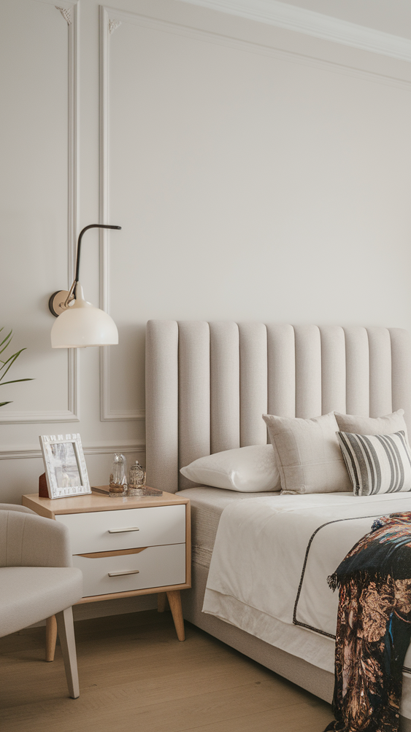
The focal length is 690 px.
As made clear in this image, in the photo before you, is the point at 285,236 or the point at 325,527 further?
the point at 285,236

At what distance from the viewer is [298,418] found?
3.32 meters

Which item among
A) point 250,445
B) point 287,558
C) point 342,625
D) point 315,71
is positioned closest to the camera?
point 342,625

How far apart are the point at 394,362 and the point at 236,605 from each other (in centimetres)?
194

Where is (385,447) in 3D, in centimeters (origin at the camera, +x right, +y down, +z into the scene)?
(82, 37, 314)

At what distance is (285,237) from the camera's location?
12.9 ft

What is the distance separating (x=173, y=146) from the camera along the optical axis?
11.9 ft

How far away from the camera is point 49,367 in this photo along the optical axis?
10.7 feet

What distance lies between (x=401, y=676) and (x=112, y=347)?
2060 mm

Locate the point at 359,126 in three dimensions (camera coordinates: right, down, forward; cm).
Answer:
(93, -145, 423)

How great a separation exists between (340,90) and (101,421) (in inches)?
96.8

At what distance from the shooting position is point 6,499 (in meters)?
3.15

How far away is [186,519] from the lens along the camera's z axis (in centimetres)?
296

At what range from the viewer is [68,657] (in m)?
2.34

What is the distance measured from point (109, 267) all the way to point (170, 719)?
2.06 m

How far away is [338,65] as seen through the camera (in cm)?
416

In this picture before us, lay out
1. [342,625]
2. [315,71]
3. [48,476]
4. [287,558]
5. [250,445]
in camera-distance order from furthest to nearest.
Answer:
[315,71] > [250,445] > [48,476] > [287,558] > [342,625]

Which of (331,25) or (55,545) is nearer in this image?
(55,545)

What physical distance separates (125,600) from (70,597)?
1.15 metres

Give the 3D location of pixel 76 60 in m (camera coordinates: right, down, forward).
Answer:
(-0.63, -1.48, 3.39)

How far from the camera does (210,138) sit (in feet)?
12.3

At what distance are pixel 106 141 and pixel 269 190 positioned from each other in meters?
0.97

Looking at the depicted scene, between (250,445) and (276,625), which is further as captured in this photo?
(250,445)
